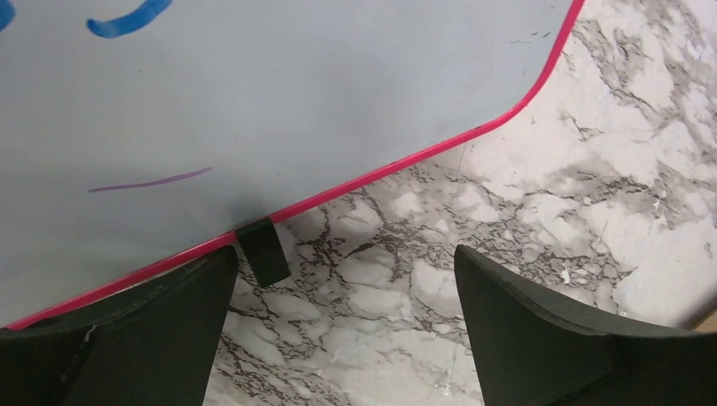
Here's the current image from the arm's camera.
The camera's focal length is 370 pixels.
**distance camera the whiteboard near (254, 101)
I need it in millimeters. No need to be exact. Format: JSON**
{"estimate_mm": 96}

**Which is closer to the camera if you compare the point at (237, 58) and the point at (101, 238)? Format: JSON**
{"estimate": "point at (237, 58)"}

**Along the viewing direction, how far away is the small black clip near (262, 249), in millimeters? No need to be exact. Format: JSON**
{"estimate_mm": 133}

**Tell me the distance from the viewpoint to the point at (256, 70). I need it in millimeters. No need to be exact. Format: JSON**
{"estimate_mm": 90}

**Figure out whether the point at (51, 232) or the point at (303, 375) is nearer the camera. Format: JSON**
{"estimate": "point at (51, 232)"}

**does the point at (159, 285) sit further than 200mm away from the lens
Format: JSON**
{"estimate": false}

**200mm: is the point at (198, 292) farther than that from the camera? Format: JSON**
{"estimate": false}

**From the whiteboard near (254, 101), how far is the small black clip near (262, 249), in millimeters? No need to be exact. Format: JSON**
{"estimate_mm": 57}

